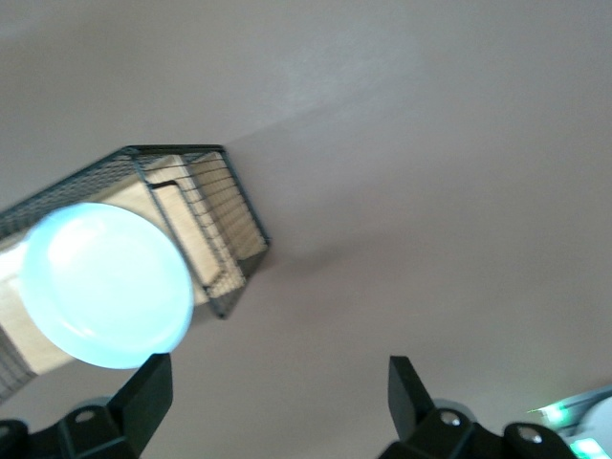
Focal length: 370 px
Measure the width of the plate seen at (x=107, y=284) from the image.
It measures about 18.6cm.
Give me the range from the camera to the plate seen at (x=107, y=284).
Close to 39.9cm.
